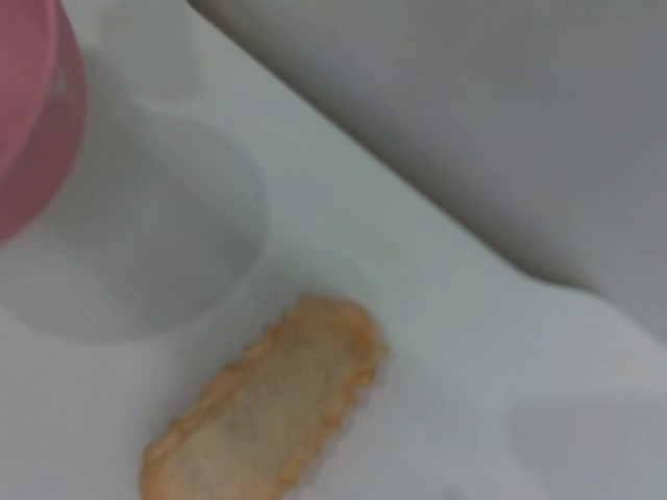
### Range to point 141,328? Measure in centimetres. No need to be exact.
35 centimetres

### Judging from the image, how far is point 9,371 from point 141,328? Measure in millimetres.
68 millimetres

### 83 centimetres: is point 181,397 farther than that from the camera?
nope

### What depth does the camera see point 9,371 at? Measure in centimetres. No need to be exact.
33 centimetres

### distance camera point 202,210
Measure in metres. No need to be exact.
0.39 metres

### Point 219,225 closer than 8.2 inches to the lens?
nope

